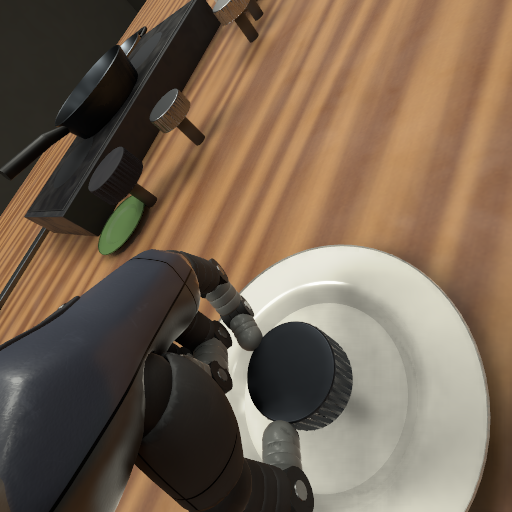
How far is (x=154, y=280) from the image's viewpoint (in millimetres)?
114

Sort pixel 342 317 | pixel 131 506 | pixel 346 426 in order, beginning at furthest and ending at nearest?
pixel 131 506 → pixel 342 317 → pixel 346 426

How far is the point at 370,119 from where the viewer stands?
301 millimetres

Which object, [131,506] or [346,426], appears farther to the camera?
[131,506]

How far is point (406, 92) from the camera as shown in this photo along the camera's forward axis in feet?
0.950

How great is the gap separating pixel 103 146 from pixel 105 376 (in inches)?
21.80

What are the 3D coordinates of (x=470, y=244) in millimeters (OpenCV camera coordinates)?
(122, -7, 201)

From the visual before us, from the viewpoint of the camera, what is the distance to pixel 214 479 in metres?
0.100

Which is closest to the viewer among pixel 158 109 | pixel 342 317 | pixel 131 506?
pixel 342 317

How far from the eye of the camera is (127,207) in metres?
0.517

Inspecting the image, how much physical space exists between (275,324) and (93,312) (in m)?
0.171

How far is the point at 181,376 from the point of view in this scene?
0.312ft

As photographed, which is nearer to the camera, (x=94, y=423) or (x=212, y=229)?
(x=94, y=423)

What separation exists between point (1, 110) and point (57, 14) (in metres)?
1.937

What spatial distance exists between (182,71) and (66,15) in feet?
23.721

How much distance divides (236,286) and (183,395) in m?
0.211

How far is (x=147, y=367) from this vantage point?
0.093 m

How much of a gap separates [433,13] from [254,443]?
0.381 meters

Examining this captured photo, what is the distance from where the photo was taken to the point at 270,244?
30.3cm

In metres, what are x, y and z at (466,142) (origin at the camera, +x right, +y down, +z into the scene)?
(0.139, -0.075, 0.234)

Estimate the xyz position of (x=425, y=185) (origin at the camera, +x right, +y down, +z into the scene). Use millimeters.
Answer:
(114, -47, 237)

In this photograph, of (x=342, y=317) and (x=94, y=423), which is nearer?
(x=94, y=423)

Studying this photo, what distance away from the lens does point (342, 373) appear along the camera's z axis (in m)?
0.163
